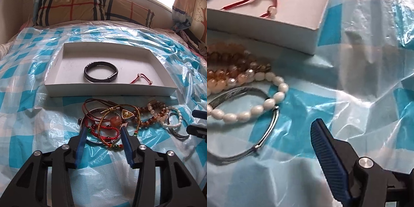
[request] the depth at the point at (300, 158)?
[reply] Close to 12.6 cm.
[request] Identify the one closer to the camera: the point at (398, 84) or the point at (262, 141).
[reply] Should be the point at (262, 141).
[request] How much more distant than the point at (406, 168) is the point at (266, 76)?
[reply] By about 4.6 cm.
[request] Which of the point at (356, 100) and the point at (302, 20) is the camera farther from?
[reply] The point at (302, 20) is the more distant one.
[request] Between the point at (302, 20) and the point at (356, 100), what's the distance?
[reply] approx 10.1 cm
